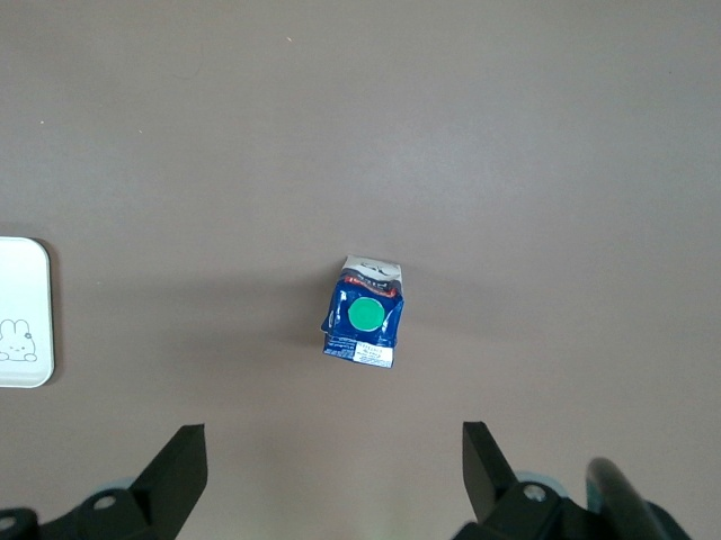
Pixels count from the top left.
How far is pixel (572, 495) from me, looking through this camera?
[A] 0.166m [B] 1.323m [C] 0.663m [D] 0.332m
C
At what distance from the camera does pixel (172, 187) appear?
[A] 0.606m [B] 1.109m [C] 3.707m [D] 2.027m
A
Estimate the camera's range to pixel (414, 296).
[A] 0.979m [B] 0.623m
B
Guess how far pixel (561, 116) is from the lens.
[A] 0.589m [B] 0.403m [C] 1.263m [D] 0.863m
A
